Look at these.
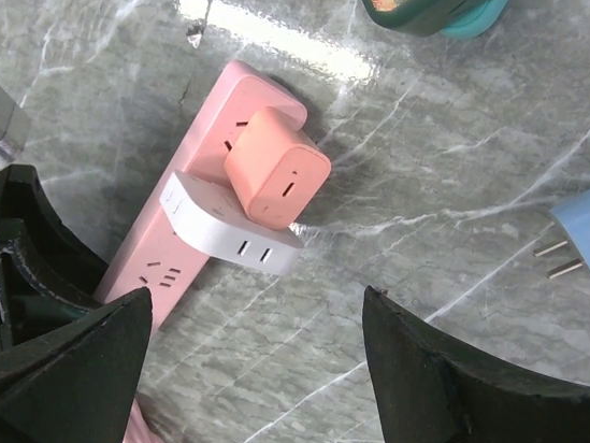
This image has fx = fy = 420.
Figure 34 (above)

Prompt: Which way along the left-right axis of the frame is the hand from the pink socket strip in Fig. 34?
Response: Right

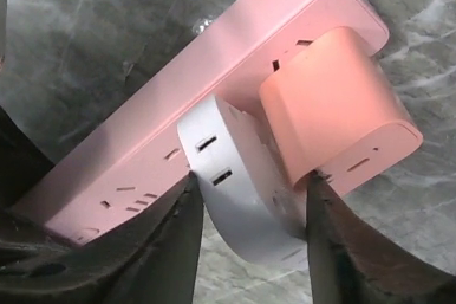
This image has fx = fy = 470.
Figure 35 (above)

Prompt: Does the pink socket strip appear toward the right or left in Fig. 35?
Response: Left

